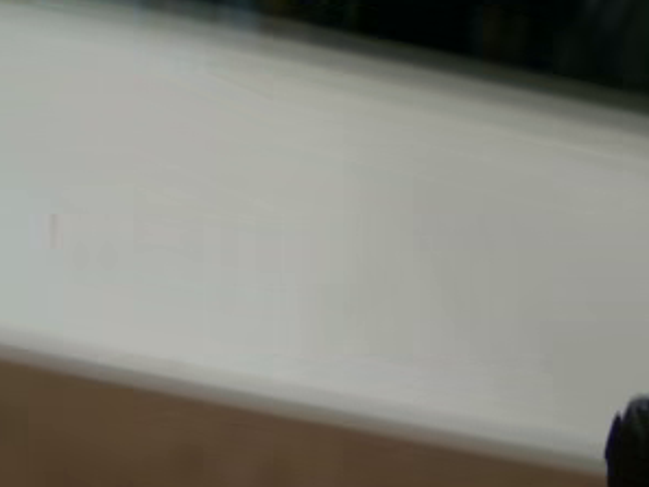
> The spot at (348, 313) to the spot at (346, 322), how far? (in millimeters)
around 11 mm
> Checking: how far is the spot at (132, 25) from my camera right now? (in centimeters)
around 59.7 cm
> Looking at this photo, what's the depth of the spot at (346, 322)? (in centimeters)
around 74.3 cm
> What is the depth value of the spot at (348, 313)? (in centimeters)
around 73.8 cm
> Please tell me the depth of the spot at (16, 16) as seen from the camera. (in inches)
around 23.1 in
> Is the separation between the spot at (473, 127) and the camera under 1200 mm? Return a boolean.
true
